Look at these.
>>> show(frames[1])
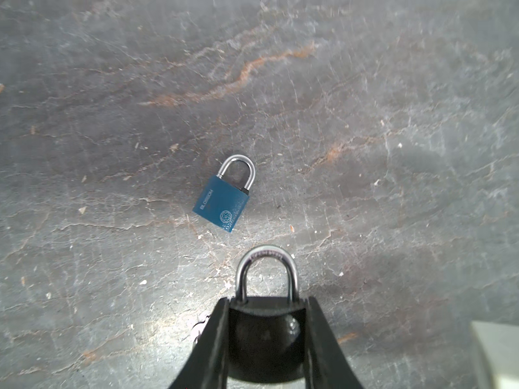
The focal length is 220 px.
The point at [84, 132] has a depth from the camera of 18.7 centimetres.
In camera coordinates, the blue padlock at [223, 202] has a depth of 18.8 centimetres.
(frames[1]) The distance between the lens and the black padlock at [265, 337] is 8.0 centimetres.
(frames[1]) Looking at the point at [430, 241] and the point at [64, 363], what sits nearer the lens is the point at [64, 363].
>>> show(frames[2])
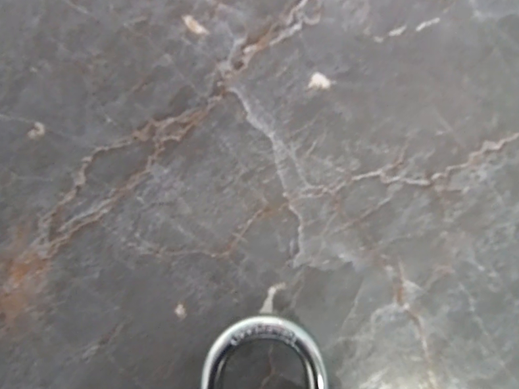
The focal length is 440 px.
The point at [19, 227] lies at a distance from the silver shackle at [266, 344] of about 6.0 centimetres.
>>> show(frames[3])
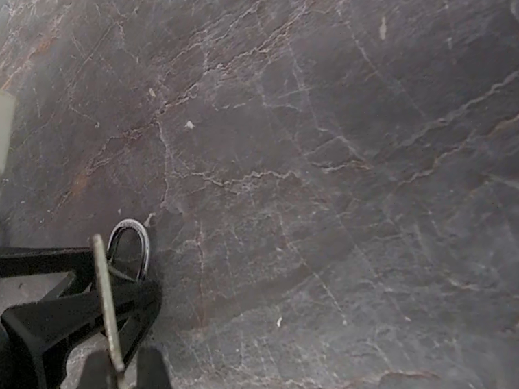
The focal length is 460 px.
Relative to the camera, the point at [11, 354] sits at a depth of 13.7 centimetres.
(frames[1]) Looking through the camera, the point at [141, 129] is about 19.3 centimetres away.
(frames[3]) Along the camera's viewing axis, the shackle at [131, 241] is 22.4 centimetres out.
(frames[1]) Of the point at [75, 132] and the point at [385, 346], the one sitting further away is the point at [385, 346].
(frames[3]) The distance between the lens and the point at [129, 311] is 19.0 centimetres.
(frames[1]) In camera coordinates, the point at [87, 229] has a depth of 18.6 centimetres.
